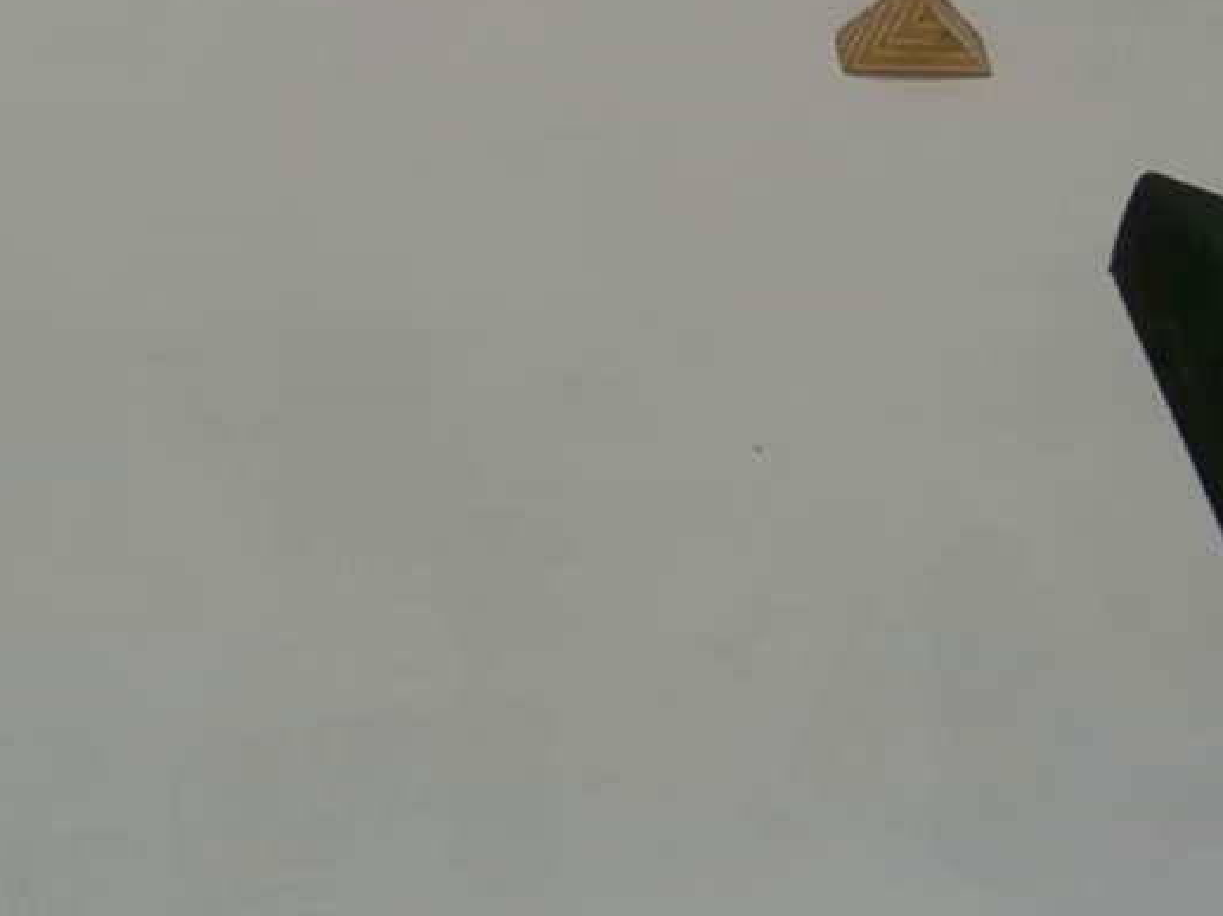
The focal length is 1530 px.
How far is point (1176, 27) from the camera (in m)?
0.513
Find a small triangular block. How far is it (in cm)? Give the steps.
Position in the image: (909, 39)
Endpoints: (843, 26), (973, 26)
Apparent span = 973 − 843 = 130 px
Physical span ≈ 4.1 cm
Distance from the camera = focal length × physical span ÷ apparent span = 1530 × 4.1 ÷ 130 = 48.3 cm
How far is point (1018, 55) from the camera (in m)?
0.502
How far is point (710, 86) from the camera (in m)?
0.497
